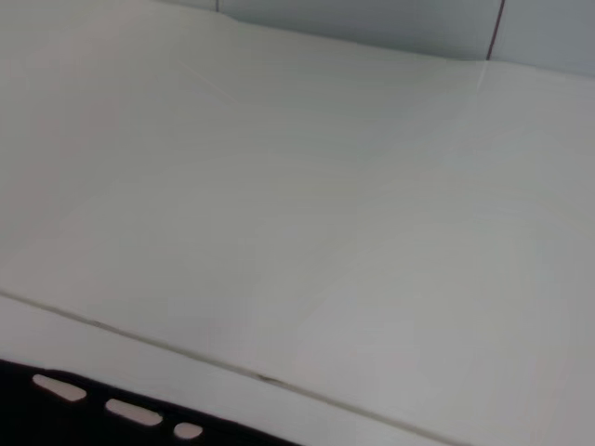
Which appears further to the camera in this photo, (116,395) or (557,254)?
(557,254)

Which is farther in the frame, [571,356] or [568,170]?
[568,170]

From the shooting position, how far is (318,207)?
46.6 centimetres

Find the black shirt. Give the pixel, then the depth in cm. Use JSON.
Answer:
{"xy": [28, 424], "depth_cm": 29.2}

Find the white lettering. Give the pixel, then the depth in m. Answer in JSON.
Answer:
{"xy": [129, 412], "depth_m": 0.301}

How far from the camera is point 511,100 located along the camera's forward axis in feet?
2.201

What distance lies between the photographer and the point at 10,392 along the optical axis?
30.6cm

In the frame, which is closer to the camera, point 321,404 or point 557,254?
point 321,404

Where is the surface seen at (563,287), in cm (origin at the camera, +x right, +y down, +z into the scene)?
(18.7, 4.5, 40.8)

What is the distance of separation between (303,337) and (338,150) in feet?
0.807

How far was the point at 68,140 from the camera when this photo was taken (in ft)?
1.733

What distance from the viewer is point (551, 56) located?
71.7 cm

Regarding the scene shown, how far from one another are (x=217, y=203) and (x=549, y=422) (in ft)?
0.931

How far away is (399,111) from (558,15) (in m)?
0.250

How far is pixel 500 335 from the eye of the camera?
364 mm

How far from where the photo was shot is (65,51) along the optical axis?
2.301 ft

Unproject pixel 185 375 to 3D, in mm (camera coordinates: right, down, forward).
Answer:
(-67, 86, 323)

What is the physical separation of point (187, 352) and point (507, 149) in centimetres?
39.2

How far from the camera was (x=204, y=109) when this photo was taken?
60.0 cm
